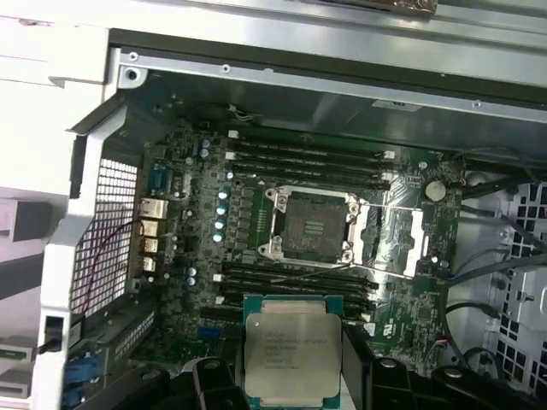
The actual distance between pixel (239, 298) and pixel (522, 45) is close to 39.8 cm.
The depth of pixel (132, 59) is 18.0 cm.
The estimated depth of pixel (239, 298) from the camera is 33.0 cm.
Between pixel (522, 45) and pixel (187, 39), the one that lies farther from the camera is pixel (522, 45).
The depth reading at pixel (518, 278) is 26.3 cm.
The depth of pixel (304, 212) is 33.2 cm.
